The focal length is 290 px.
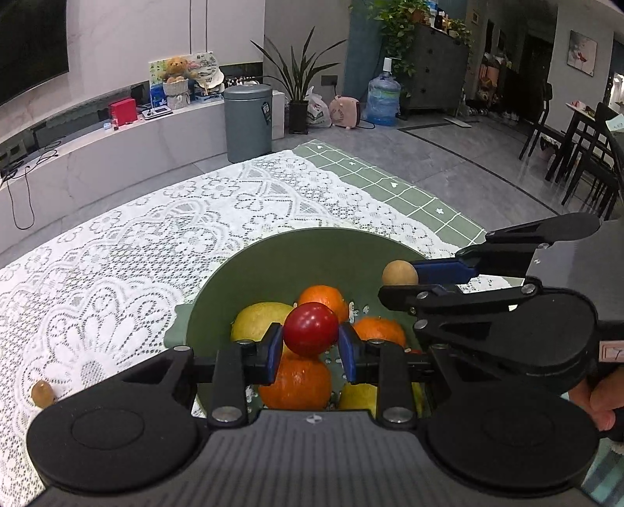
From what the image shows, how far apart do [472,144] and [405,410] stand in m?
2.720

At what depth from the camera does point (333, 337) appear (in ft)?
0.487

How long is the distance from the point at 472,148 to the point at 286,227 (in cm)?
232.4

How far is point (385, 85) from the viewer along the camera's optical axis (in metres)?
1.931

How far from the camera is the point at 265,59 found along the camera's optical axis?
1.558m

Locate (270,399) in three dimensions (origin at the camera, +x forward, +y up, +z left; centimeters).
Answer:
(15.1, -7.9, 2.4)

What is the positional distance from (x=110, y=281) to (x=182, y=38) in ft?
5.277

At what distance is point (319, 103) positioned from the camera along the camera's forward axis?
1.819 m

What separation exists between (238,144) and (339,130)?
0.859 meters

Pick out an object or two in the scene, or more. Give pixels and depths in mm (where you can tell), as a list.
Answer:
- yellow-green fruit (258, 320): 198 mm
- small brown fruit (41, 393)
- white lace tablecloth (135, 242)
- red round fruit (311, 328): 146 mm
- green bowl (312, 250): 250 mm

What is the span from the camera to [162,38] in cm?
107.4

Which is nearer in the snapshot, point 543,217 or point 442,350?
point 442,350

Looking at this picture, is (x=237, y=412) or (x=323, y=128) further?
(x=323, y=128)

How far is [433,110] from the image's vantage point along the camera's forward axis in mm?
2826

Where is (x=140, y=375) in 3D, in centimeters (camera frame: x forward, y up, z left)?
(7.5, -3.6, 5.5)

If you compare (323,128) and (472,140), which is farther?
(472,140)

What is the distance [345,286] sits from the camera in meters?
0.270

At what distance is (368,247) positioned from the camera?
24.9 cm
